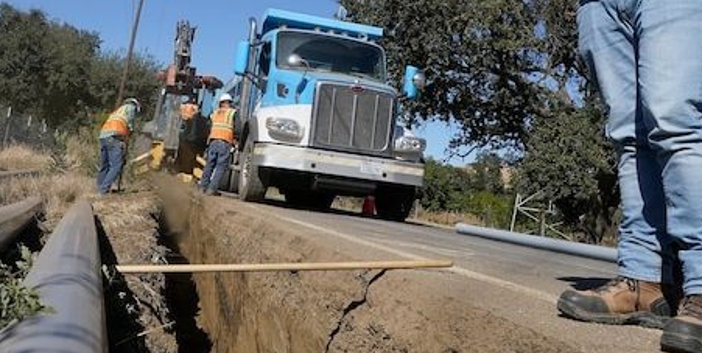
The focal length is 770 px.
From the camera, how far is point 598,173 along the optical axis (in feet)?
58.7

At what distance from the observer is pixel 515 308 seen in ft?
8.25

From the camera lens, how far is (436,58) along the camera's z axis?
64.9ft

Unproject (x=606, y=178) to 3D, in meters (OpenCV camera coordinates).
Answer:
(5.84, 0.04, 18.27)

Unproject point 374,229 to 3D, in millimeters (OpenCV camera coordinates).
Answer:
(203, 491, 7171)

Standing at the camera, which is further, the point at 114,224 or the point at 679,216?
the point at 114,224

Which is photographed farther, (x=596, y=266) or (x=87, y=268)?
(x=596, y=266)

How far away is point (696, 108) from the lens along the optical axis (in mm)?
2360

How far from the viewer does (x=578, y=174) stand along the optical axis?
17882mm

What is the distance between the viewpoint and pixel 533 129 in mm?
19457

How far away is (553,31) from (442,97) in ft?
10.4

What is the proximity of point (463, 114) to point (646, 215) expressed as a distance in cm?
1821

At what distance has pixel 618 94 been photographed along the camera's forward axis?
2.62m

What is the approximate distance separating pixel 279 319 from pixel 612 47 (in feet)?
7.18

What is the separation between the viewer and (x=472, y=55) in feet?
64.5

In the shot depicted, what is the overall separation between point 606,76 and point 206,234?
5.65 m

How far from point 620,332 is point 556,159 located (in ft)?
53.9

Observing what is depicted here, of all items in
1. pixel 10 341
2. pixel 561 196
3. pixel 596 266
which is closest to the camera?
pixel 10 341

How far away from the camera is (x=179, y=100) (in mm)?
18863

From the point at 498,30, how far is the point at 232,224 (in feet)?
45.7

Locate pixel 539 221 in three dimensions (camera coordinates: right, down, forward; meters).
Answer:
(4.78, 1.16, 20.16)

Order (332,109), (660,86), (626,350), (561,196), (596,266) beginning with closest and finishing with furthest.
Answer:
(626,350) < (660,86) < (596,266) < (332,109) < (561,196)

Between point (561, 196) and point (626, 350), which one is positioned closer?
point (626, 350)
